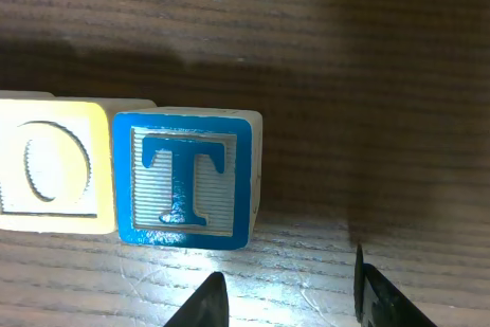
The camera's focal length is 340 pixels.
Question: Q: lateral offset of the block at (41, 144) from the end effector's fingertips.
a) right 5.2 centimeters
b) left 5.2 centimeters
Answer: b

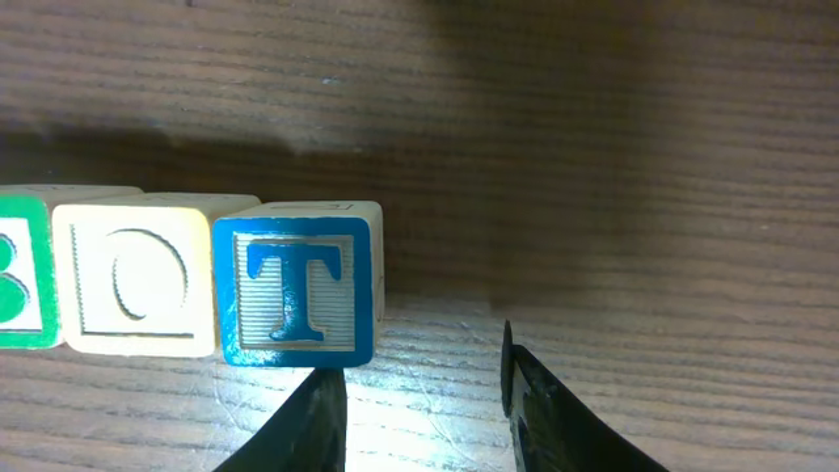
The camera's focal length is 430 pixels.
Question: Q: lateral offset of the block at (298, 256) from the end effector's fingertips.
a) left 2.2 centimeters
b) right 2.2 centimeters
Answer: a

